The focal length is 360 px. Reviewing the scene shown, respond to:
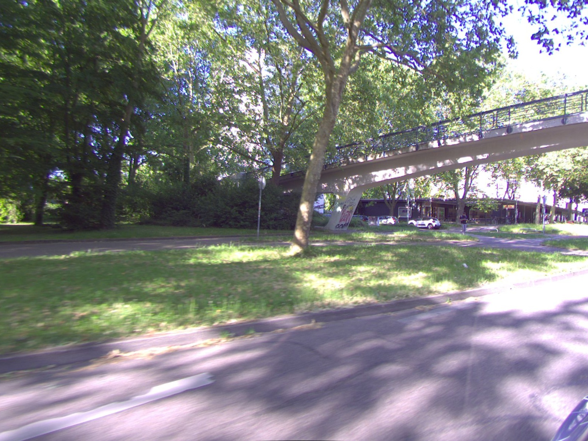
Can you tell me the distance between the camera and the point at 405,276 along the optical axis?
8.01m

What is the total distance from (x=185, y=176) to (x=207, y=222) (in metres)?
7.05

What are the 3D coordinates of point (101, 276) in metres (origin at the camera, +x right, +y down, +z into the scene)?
(-3.78, 1.06, 7.26)

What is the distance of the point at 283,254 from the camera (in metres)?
11.0

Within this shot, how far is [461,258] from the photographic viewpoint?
453 inches

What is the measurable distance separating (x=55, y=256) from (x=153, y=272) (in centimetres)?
360

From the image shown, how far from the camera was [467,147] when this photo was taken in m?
19.1

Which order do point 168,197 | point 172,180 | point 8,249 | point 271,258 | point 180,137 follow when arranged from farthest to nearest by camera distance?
point 172,180
point 168,197
point 180,137
point 8,249
point 271,258

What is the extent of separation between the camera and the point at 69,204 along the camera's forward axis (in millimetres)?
17116

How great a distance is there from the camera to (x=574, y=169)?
44.7m

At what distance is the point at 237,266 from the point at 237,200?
45.3 ft

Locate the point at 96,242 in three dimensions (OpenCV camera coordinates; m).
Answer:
(-7.18, 0.78, 13.46)

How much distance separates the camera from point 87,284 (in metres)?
6.57

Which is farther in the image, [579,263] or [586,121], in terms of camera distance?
[586,121]

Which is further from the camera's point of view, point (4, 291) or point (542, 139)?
point (542, 139)

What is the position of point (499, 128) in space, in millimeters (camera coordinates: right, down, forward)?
(9628, -4166, 16852)

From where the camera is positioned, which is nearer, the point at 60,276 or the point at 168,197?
the point at 60,276

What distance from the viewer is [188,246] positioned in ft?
44.5

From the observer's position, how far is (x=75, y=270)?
7635 mm

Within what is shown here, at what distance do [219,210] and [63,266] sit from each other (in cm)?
1423

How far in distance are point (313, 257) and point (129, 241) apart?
25.2 feet

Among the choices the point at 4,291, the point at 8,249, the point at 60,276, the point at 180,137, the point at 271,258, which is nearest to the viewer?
the point at 4,291

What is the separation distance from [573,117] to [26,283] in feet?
62.3
